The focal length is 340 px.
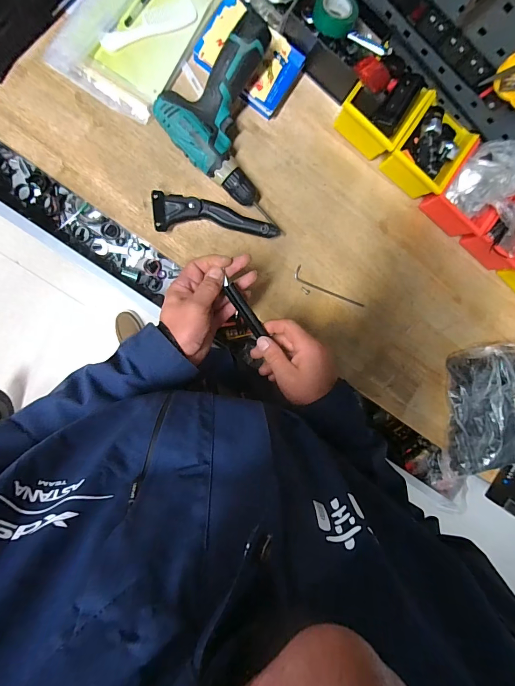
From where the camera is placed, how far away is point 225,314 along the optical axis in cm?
46.5

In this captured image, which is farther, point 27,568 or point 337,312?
point 337,312

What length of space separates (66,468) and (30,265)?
4.168ft

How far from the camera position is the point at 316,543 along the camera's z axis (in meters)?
0.24

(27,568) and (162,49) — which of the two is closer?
(27,568)

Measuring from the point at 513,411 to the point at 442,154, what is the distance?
0.48 metres

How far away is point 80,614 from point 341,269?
56.8 centimetres

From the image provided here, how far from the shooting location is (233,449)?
0.940 feet

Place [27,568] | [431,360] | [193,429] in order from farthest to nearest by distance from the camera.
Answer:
[431,360], [193,429], [27,568]

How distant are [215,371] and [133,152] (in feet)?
1.17

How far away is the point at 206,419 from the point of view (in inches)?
12.04

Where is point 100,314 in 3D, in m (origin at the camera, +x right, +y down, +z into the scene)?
(-0.627, -0.115, 1.369)

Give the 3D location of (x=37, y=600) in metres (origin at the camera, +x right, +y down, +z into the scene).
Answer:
(-0.117, 0.137, 0.182)

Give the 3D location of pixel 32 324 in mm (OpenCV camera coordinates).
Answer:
(-851, -72, 1298)

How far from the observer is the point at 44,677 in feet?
0.51

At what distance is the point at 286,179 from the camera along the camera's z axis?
1.876ft

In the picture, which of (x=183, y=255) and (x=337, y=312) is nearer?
(x=183, y=255)

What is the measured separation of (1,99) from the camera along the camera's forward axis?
18.74 inches

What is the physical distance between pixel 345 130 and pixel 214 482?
0.59 metres

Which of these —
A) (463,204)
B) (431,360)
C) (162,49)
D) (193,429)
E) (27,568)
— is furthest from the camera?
(431,360)

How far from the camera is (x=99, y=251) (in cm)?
67.2

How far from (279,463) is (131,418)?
0.13 m

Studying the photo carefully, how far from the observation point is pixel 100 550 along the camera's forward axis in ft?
0.66
